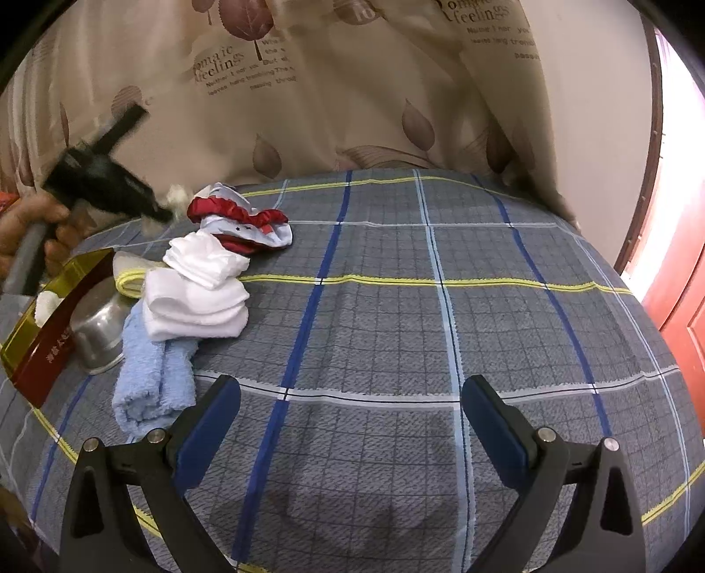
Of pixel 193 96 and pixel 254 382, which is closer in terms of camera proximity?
pixel 254 382

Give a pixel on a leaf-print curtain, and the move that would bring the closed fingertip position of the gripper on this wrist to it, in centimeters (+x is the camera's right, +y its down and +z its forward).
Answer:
(353,88), offset (0.1, -36.0, 19.6)

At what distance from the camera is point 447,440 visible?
0.401ft

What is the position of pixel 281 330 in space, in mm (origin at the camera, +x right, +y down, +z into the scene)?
(-51, 23, 192)

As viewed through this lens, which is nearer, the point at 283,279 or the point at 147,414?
the point at 147,414

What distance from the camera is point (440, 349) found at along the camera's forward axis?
16.9 cm

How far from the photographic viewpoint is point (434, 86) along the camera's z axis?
0.306m

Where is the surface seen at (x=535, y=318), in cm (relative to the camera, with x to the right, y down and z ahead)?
(14.2, 1.5, 17.6)

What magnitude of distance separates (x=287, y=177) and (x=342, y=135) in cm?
11.9

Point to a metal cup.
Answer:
[94,331]

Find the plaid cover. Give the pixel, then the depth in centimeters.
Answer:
(397,308), 20.1 centimeters

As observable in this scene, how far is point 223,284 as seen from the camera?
18.2cm

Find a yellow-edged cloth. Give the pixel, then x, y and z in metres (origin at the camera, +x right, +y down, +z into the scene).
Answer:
[130, 275], at (-0.199, -0.021, 0.184)

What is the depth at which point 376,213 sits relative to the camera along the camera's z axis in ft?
1.074

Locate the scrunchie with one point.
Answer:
(176, 194)

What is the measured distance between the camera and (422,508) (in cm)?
9.4

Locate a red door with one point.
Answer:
(678,287)

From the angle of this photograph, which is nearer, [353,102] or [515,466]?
[515,466]

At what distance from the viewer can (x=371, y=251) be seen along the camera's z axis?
10.37 inches

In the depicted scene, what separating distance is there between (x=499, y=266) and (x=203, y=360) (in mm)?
263

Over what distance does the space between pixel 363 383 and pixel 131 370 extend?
145mm

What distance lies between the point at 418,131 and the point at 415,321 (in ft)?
1.106

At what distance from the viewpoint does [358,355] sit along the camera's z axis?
172 millimetres
